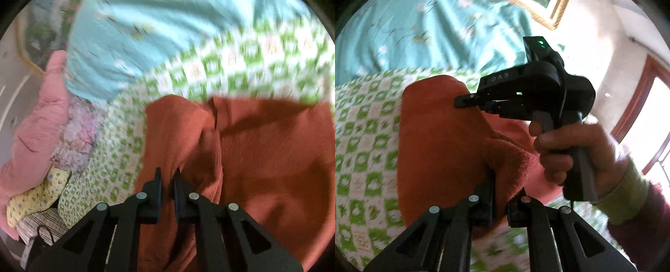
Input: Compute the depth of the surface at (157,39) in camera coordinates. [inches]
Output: 9.2
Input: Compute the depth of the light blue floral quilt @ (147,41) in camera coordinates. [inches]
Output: 9.6
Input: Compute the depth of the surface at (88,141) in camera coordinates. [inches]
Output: 21.0
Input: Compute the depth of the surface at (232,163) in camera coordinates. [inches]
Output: 5.3
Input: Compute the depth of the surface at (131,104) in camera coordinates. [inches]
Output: 14.5
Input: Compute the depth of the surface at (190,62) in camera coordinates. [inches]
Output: 9.0
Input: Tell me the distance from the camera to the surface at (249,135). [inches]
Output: 5.3
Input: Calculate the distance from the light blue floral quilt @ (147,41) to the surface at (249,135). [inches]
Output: 11.5
